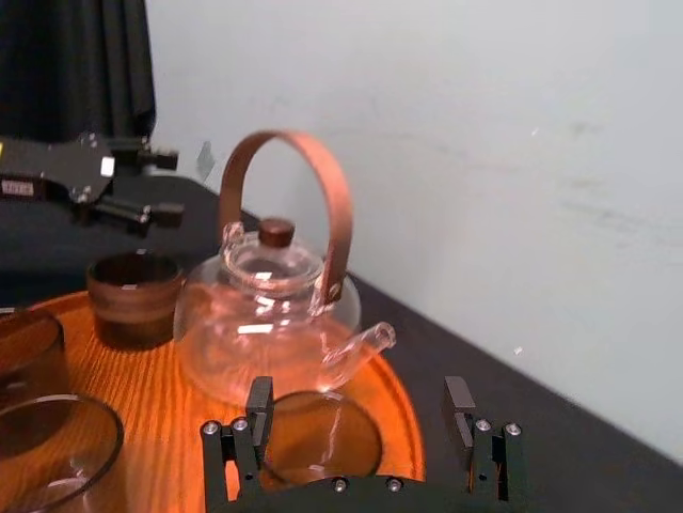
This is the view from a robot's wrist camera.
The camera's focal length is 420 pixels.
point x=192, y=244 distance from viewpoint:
0.564 m
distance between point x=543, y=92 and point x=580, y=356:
0.232 m
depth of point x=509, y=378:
0.389 m
